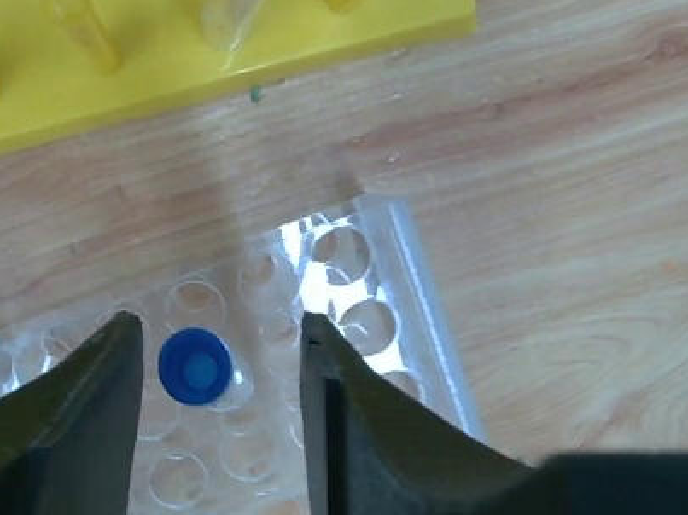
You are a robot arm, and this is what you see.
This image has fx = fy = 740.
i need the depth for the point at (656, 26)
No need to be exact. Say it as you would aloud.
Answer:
Nine inches.
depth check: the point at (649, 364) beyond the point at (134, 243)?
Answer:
Yes.
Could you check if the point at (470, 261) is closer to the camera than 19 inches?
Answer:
Yes.
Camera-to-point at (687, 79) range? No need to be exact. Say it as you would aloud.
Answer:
Nine inches.
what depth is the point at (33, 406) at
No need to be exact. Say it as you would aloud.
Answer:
Four inches.
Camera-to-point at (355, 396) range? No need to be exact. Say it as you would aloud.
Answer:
Four inches.
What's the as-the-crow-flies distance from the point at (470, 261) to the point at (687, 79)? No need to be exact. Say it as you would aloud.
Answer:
Three inches.
